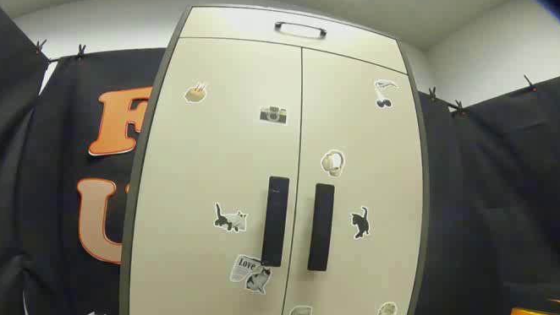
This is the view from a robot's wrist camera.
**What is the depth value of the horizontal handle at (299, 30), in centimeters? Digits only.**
55.7

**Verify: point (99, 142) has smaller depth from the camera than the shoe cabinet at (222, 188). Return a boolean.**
false

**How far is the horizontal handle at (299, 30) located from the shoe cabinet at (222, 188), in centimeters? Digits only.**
43.8

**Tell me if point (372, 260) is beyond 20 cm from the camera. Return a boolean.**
true

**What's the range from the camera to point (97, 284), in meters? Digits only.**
0.666

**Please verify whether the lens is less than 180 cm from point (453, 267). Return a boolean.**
true

